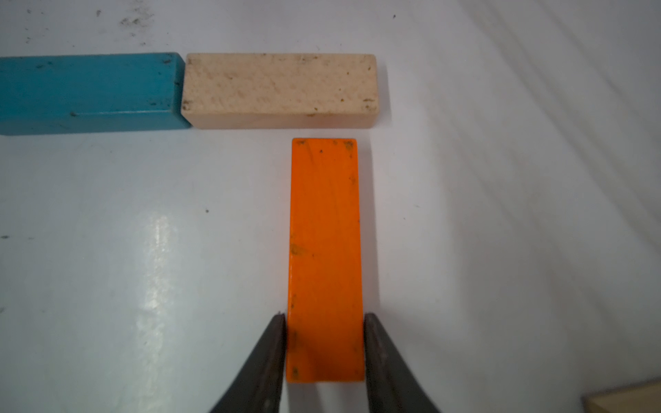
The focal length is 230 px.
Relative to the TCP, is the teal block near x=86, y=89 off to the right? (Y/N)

N

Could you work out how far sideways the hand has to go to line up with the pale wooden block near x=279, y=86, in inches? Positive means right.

-0.8

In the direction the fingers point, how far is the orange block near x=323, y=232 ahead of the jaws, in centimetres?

1.5

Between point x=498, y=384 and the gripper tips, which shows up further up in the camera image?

the gripper tips

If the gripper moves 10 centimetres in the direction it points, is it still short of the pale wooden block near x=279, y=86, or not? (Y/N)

N

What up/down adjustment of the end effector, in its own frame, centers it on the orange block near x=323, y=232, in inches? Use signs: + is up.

1.4

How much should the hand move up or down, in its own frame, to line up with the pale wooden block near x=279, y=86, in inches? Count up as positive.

3.3

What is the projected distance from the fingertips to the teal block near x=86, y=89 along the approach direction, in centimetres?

4.7

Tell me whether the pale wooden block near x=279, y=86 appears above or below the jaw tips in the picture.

above

